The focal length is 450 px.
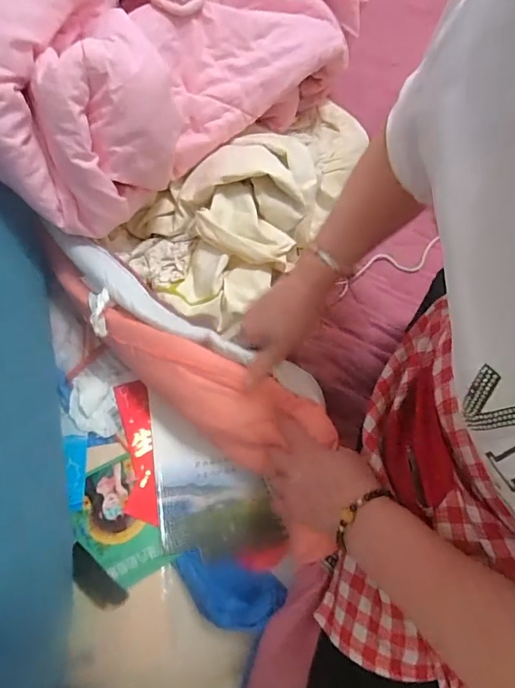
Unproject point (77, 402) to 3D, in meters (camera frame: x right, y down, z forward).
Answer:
(-0.232, 0.075, 0.583)

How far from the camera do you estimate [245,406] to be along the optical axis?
495 millimetres

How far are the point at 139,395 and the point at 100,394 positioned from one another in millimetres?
49

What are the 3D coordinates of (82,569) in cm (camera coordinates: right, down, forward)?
(-19.5, 25.0, 50.4)

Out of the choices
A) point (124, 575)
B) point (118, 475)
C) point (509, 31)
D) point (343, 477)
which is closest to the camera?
point (509, 31)

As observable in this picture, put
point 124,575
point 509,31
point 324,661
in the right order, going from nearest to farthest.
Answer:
point 509,31, point 324,661, point 124,575

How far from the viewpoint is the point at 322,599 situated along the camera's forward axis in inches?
17.42

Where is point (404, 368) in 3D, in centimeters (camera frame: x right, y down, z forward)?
(14.1, 2.4, 43.4)

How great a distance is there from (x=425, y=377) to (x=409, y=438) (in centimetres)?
5.7

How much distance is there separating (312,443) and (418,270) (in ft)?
1.169

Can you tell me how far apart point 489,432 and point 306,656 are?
1.095ft

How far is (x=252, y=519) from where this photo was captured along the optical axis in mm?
529

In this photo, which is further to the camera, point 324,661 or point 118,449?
point 118,449

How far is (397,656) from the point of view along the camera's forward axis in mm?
384

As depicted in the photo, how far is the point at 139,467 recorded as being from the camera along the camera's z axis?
56.0 centimetres

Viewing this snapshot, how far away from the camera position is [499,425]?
0.758 ft

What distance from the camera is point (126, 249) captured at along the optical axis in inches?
24.67

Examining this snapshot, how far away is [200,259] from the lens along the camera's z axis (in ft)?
1.932

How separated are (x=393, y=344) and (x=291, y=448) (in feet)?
0.835

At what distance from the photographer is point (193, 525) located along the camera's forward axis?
0.528 metres

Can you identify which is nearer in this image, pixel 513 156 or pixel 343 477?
pixel 513 156

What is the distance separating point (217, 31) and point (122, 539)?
618mm

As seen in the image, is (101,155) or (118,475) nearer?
(101,155)
